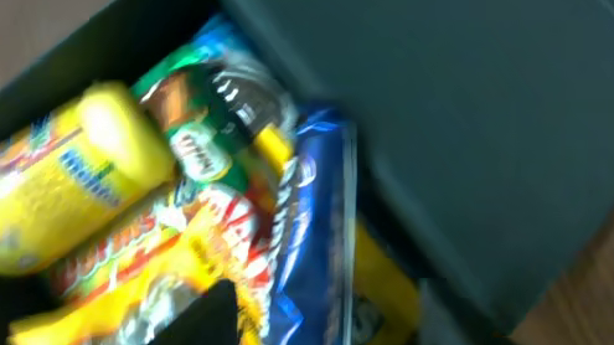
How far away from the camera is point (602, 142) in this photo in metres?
0.19

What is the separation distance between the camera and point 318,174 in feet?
0.46

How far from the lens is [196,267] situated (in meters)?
0.18

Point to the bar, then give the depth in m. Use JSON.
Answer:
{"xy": [316, 251], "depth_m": 0.134}

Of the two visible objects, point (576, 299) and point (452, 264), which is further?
point (576, 299)

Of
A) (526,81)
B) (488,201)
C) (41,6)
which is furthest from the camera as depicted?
(41,6)

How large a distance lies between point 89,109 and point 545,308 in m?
0.25

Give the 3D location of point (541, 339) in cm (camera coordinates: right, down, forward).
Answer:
(12.5, 8.9, 21.0)

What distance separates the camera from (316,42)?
159 millimetres

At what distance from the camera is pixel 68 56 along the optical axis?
0.18 metres

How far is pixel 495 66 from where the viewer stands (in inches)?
7.15

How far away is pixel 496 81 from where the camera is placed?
180mm

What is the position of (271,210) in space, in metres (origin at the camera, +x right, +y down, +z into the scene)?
(-0.016, 0.017, 0.180)

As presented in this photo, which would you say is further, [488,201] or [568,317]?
[568,317]

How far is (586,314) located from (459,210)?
0.12 meters

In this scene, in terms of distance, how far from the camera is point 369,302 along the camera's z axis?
0.593ft

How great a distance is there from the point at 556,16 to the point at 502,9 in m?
0.04
